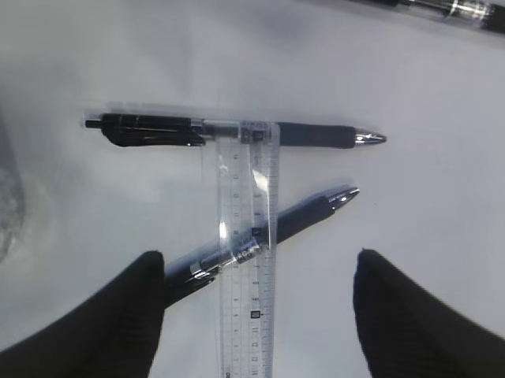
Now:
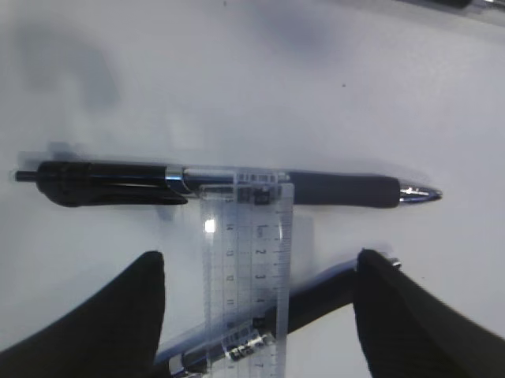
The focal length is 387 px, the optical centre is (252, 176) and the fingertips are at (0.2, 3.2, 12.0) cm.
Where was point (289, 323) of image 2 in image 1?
[278, 235]
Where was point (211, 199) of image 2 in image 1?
[222, 141]
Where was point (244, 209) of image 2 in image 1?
[245, 148]
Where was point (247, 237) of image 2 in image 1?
[248, 169]
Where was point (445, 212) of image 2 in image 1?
[389, 151]
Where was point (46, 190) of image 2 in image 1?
[107, 134]
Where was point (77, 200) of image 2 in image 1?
[128, 141]
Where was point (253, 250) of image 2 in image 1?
[252, 179]
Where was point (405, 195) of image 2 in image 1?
[360, 139]
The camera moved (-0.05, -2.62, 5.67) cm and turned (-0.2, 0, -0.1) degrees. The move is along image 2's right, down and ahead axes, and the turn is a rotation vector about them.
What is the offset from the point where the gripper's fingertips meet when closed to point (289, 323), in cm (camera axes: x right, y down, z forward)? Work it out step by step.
In image 1: (278, 235)
Lens distortion: small
Without the rotation = (278, 235) rotated by (0.2, 0, 0.1) degrees = (278, 234)
Disparity in y = 234 − 323 = -89 px
Pixels from centre = 234 − 176 = 58 px
Depth = (focal length × move down − pixels from centre × move ahead) / disparity = (387 × (-2.62) − 58 × 5.67) / (-89) = (-1013.94 − 328.86) / (-89) = -1342.8 / (-89) = 15.1 cm
Right of the camera = (x − centre x) × depth / focal length = (289 − 252) × 15.1 / 387 = 1.4 cm
Down from the camera = (y − centre y) × depth / focal length = (323 − 176) × 15.1 / 387 = 5.7 cm
Offset = (right, down, depth) − fingertips = (1.4, 5.7, 15.1) − (0.2, 3.2, 12.0) = (1.2, 2.5, 3.1) cm
Between the fingers? no
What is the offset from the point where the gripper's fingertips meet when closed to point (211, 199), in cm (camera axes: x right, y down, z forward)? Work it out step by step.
In image 1: (222, 141)
Lens distortion: small
Without the rotation = (222, 141) rotated by (0.2, 0, 0.1) degrees = (222, 140)
Disparity in y = 140 − 199 = -59 px
Pixels from centre = 140 − 176 = -36 px
Depth = (focal length × move down − pixels from centre × move ahead) / disparity = (387 × (-2.62) − (-36) × 5.67) / (-59) = (-1013.94 − (-204.12)) / (-59) = -809.82 / (-59) = 13.7 cm
Right of the camera = (x − centre x) × depth / focal length = (211 − 252) × 13.7 / 387 = -1.5 cm
Down from the camera = (y − centre y) × depth / focal length = (199 − 176) × 13.7 / 387 = 0.8 cm
Offset = (right, down, depth) − fingertips = (-1.5, 0.8, 13.7) − (0.2, 3.2, 12.0) = (-1.7, -2.4, 1.7) cm
Between the fingers? no
